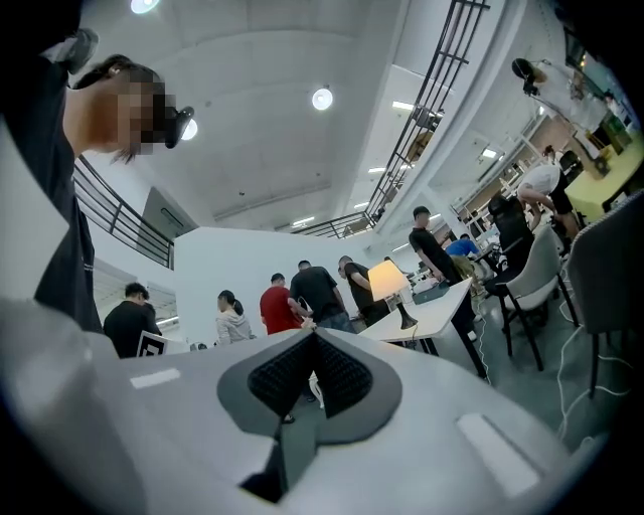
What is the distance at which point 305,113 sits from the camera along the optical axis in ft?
10.628

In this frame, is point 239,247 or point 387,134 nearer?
point 239,247

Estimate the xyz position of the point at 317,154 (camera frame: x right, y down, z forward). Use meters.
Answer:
(-0.051, -3.289, 4.514)

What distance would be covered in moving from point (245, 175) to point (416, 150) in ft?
16.384

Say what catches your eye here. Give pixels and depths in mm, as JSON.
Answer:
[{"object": "red shirt", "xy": [278, 308], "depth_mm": 1882}]

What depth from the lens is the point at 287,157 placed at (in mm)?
4328

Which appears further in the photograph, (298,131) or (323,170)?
(323,170)

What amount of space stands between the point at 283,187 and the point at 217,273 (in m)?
4.009

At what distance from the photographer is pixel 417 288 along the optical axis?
39.80 inches

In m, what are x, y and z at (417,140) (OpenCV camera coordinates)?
(2.336, -2.711, 2.759)

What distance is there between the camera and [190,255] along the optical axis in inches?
101.23

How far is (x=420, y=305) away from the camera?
3.119ft

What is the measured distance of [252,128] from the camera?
3179 mm

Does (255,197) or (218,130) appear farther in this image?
(255,197)

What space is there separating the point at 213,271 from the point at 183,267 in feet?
2.428

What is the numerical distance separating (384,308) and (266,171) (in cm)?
508.6

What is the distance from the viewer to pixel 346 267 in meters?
1.760

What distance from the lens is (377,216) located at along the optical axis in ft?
16.152
